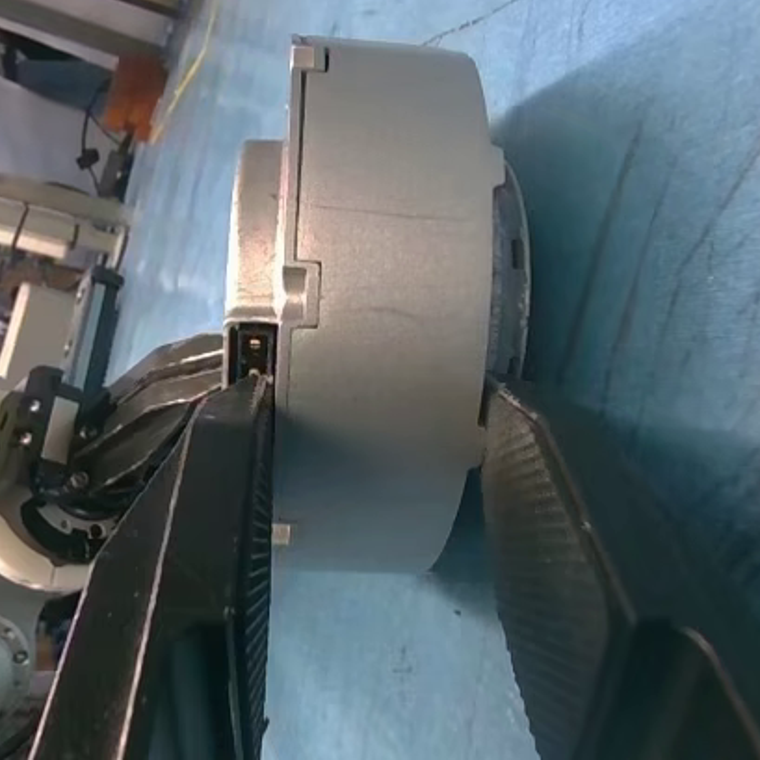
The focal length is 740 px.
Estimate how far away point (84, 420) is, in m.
0.20
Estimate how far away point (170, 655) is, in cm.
5.8
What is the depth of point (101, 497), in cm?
19.4
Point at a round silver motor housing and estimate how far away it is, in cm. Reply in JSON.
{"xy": [374, 222], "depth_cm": 9.3}
